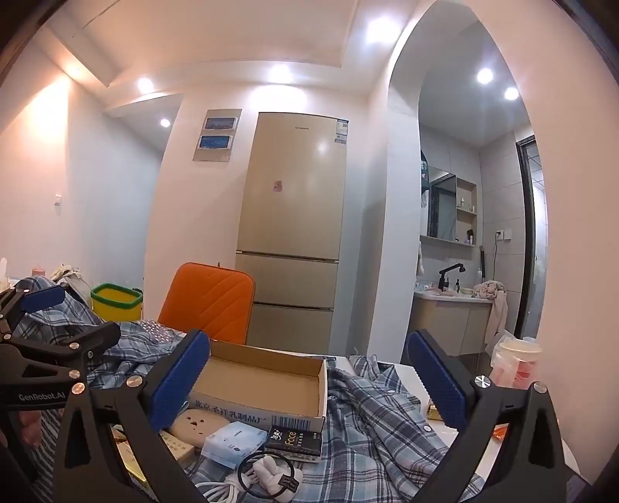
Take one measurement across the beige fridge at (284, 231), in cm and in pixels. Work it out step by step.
Physical size: about 51.2 cm
Opposite edges: (239, 226), (339, 237)
Size in the image = sqrt((339 - 239)^2 + (237 - 226)^2) = 101 px
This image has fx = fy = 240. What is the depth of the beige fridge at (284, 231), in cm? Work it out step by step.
Depth = focal length * physical size / size in the image = 240 * 51.2 / 101 = 121.7 cm
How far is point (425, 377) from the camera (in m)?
0.085
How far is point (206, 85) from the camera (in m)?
1.615
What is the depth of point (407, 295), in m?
1.301
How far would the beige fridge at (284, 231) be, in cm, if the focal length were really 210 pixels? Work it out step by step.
Depth = focal length * physical size / size in the image = 210 * 51.2 / 101 = 106.5 cm
